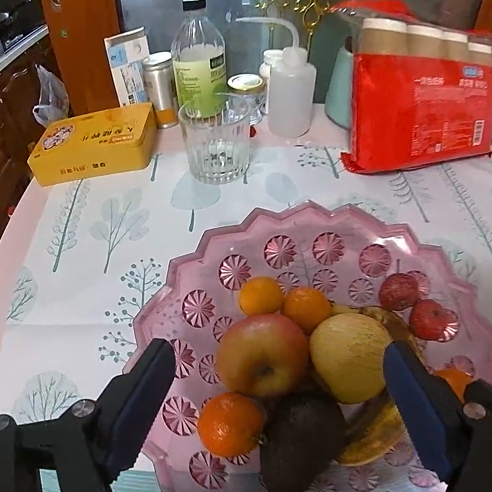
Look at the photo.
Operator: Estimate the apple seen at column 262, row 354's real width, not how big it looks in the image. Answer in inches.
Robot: 2.5in
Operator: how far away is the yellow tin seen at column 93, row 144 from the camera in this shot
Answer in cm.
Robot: 35.2cm
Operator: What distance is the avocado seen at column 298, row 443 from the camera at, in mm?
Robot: 178mm
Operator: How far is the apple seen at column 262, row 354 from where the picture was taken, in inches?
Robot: 8.0in
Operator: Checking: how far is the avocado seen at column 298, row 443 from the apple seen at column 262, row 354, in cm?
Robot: 6.3cm
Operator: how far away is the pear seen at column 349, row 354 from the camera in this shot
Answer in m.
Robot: 0.198m
